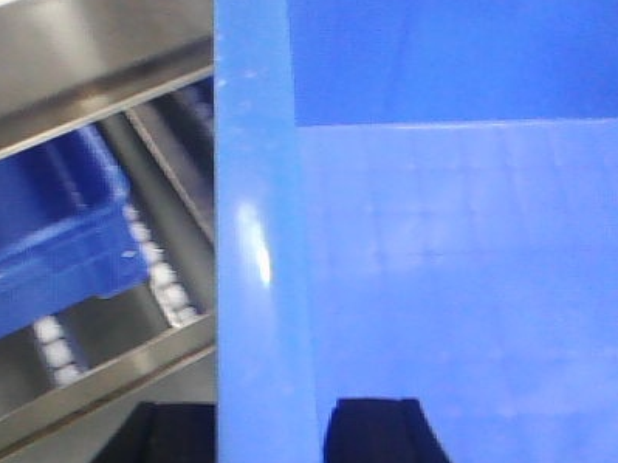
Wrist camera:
the blue bin near (530, 360) range from camera (cm): 29.0
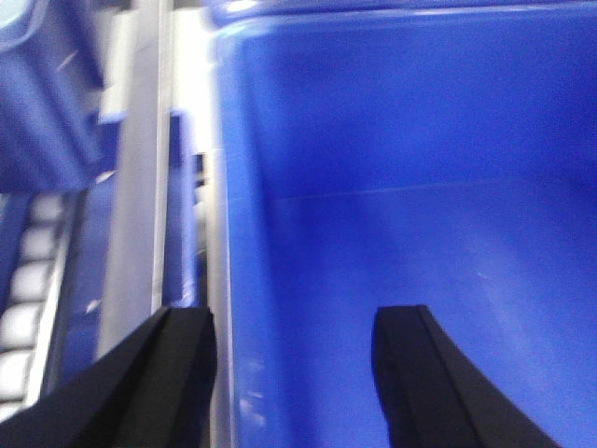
the steel strip near (135, 187) range from camera (cm): 39.5
